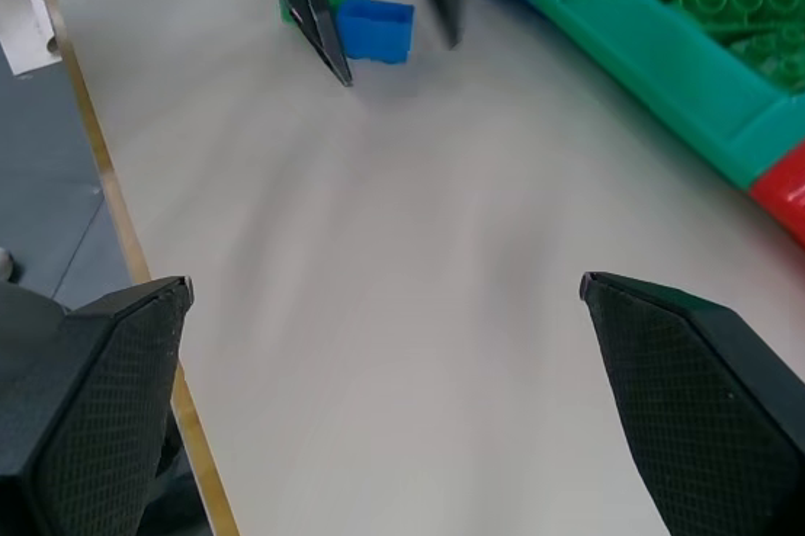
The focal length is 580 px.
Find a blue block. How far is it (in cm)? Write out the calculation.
Location: (375, 28)
Opposite edges: (337, 25), (412, 35)
Size in pixels = sqrt((412 - 337)**2 + (35 - 25)**2) = 76 px
Actual size ~ 3.3 cm
Distance = focal length * actual size / size in pixels = 580 * 3.3 / 76 = 25.2 cm
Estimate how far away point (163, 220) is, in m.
0.219
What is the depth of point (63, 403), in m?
0.061
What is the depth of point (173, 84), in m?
0.259
